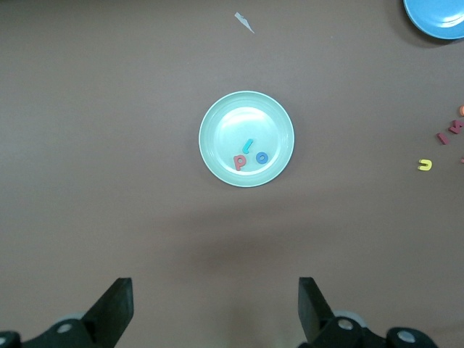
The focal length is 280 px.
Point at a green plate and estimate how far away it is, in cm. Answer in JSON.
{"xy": [246, 119], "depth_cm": 59.6}
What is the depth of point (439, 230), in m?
0.627
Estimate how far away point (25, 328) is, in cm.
67.5
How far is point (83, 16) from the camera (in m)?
0.576
